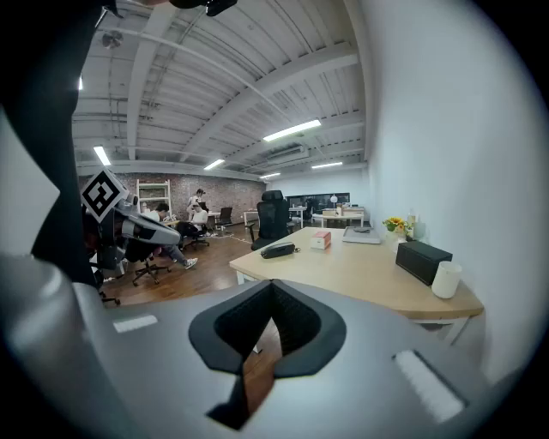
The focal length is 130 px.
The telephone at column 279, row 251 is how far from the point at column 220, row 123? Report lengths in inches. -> About 106.6in
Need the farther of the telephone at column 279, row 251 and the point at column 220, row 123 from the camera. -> The point at column 220, row 123
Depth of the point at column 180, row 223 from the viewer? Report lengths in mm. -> About 2589mm
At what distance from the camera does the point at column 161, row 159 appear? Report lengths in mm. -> About 3524mm
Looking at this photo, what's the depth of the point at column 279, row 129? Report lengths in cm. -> About 303.4cm
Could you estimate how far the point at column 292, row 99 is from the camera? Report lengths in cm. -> About 191.0cm
